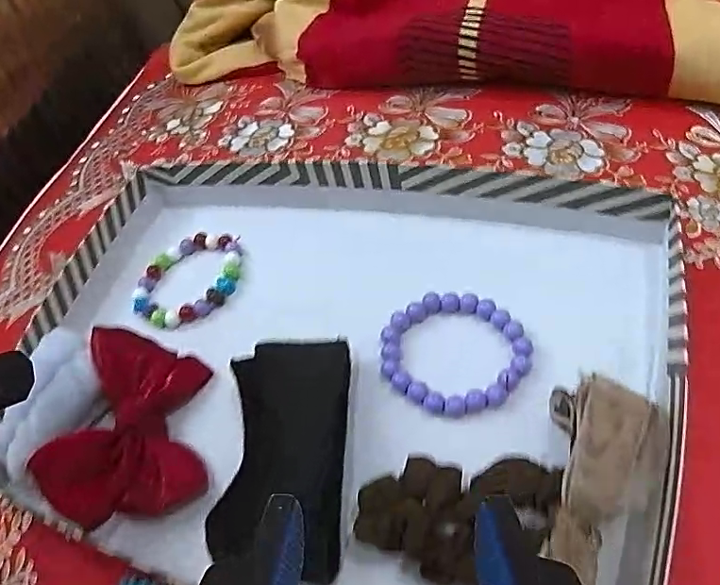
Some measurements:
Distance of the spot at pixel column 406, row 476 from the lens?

It's roughly 21.5 centimeters from the lens.

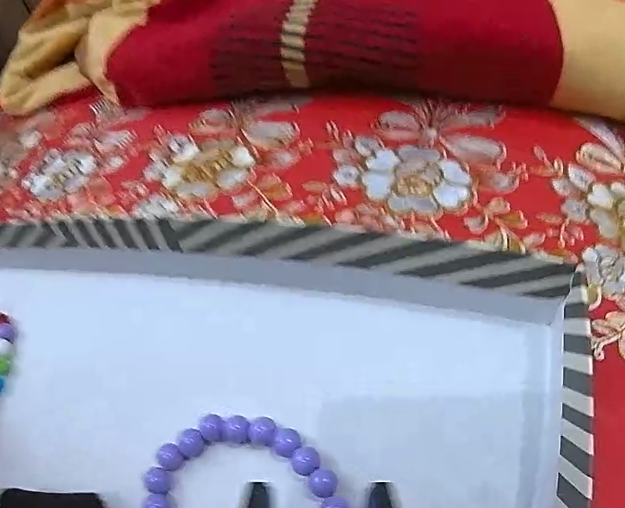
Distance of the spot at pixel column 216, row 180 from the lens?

It's roughly 24.6 centimeters from the lens.

